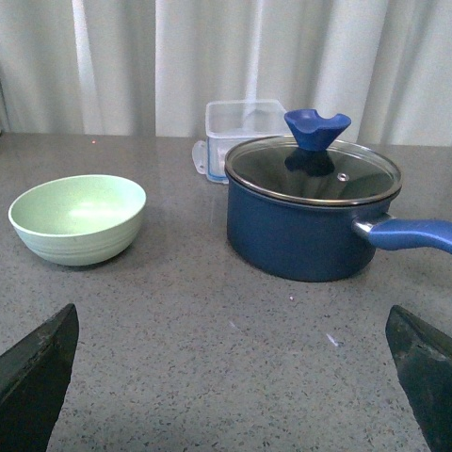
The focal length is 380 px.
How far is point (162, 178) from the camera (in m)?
0.571
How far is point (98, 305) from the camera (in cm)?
32.6
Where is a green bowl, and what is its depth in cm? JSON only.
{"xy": [78, 219], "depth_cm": 43.1}
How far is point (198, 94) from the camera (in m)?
0.707
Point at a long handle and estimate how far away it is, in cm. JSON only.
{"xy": [434, 240], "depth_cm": 25.7}
